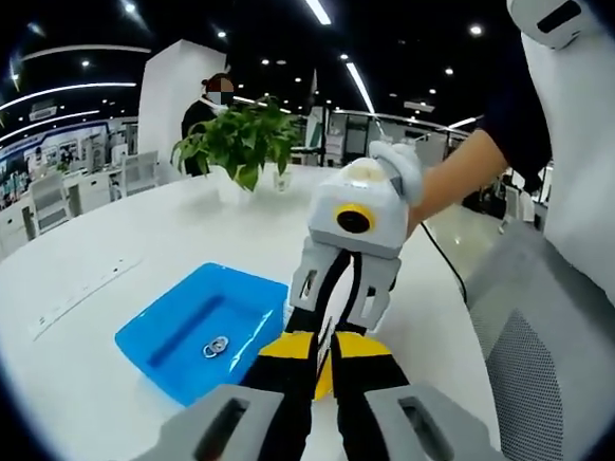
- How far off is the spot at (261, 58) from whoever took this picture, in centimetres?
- 326.6 centimetres
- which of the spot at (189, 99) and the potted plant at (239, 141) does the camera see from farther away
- the spot at (189, 99)
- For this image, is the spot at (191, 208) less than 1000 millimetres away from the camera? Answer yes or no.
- yes
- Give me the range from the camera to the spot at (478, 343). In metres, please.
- 0.201 metres
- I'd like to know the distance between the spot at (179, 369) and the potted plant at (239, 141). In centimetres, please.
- 54.3 centimetres
